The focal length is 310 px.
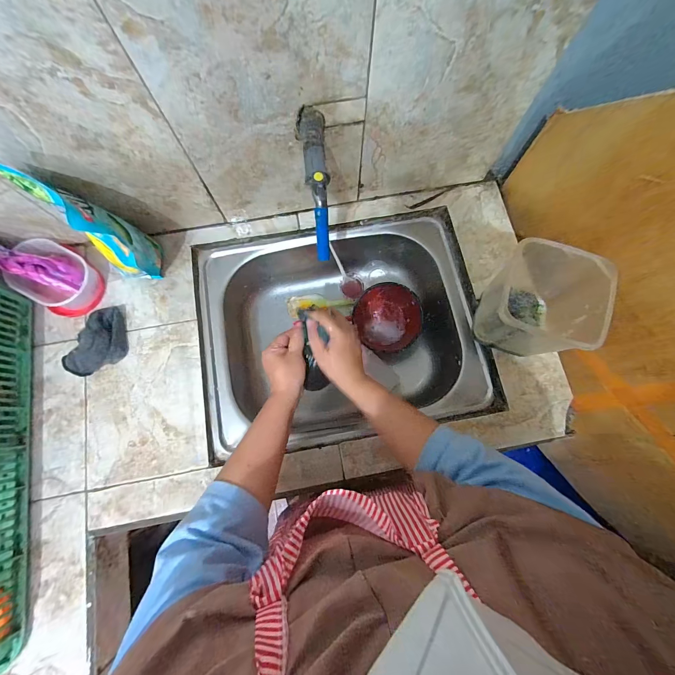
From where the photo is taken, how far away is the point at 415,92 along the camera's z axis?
0.407m

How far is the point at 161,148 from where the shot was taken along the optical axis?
0.419m

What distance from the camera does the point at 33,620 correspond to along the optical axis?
1.461ft

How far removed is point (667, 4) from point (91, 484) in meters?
1.011

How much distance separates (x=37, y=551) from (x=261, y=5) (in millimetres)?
751

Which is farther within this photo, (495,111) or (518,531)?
(495,111)

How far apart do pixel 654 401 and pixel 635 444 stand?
154 millimetres

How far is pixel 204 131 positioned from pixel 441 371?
0.541m

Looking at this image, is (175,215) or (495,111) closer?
(495,111)

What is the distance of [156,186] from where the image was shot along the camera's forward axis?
0.478 m

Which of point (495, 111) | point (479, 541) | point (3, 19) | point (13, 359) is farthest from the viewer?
point (13, 359)

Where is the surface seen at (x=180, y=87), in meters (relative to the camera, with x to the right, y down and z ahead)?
(-0.175, -0.278, 0.349)

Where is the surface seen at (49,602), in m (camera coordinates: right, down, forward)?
(-0.417, 0.383, 0.455)

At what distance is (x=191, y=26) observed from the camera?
0.981 feet

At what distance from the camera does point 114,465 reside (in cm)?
49.8

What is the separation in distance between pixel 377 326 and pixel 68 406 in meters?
0.578

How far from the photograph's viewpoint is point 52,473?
0.497 m

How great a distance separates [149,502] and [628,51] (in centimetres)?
95.3

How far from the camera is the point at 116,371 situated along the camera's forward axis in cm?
53.4

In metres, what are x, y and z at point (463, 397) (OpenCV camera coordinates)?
(0.214, 0.103, 0.536)

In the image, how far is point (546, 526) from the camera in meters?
0.231

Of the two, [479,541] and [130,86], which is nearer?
[479,541]

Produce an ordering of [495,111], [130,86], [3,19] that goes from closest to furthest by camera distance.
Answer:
[3,19] < [130,86] < [495,111]
